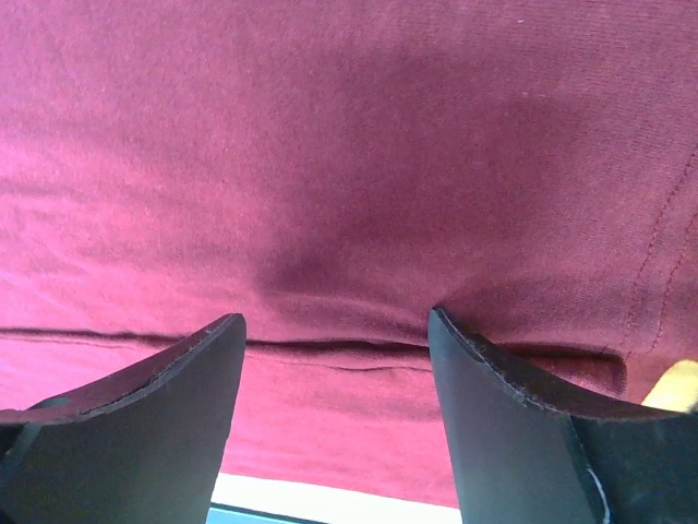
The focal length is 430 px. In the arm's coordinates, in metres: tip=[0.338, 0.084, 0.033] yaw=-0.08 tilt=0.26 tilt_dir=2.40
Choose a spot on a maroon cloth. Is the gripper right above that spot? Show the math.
Maroon cloth: at (323, 169)
Where the gripper would land: (338, 312)
Error right in the image ≈ -0.002 m
Error up in the image ≈ 0.056 m
Image right, in the arm's axes = (cos(yaw), sin(yaw)) = (cos(-0.08), sin(-0.08)) = (0.997, -0.080)
Image up, in the arm's axes = (-sin(yaw), cos(yaw)) = (0.080, 0.997)
Move = error right × image right + error up × image up = -0.002 × (0.997, -0.080) + 0.056 × (0.080, 0.997) = (0.002, 0.056) m
Target = tip + move = (0.338, 0.084) + (0.002, 0.056) = (0.340, 0.140) m
Distance to move = √(0.002² + 0.056²) = 0.056 m
Lined up (within 0.02 m)? 0.056 ≥ 0.02, so no
